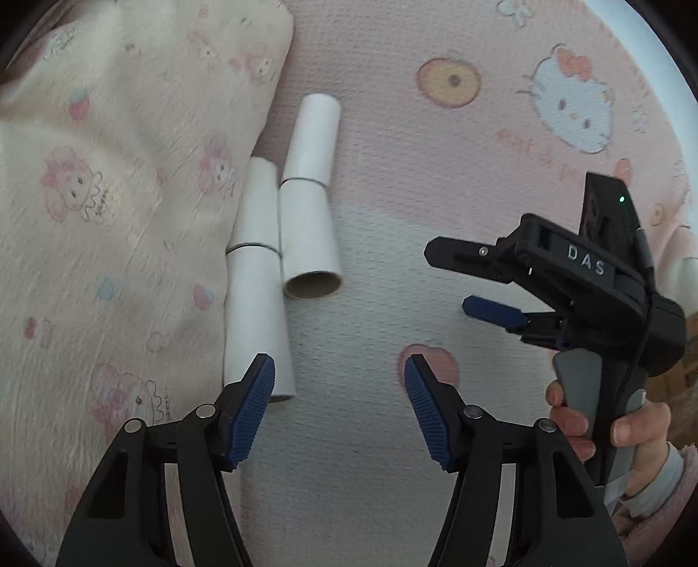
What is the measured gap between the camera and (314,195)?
21.9 cm

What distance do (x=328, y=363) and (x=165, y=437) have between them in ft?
0.504

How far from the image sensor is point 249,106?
0.569 feet

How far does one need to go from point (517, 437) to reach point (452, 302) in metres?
0.188

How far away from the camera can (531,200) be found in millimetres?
256

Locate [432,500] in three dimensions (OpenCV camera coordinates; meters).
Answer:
(0.086, 0.204, 0.190)

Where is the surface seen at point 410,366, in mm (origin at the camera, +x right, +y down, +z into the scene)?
(28, 32, 110)

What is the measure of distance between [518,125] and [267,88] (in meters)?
0.271

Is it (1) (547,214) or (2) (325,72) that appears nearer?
(2) (325,72)

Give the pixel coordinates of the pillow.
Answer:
[122,183]

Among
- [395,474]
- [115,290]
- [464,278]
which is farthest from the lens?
[464,278]

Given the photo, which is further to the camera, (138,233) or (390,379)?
(390,379)

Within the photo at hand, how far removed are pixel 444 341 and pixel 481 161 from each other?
7.87 inches

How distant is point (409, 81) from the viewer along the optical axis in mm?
207

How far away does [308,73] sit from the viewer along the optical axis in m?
0.212

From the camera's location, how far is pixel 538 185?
0.801ft

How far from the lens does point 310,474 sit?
0.190 metres

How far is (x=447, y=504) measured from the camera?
7.43 inches
